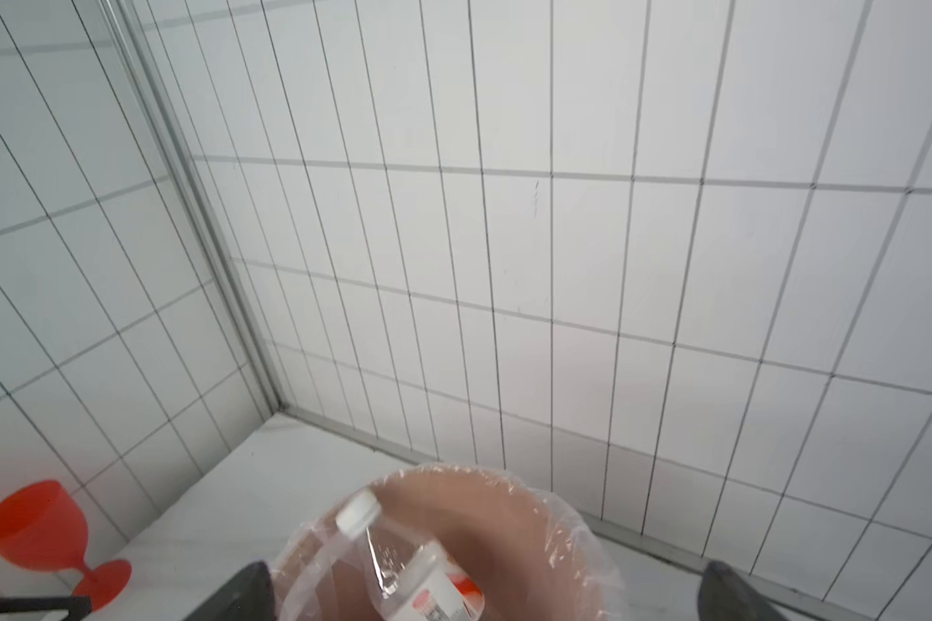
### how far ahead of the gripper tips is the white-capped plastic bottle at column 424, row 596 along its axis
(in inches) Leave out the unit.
6.5

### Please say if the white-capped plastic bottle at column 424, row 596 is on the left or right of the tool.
left

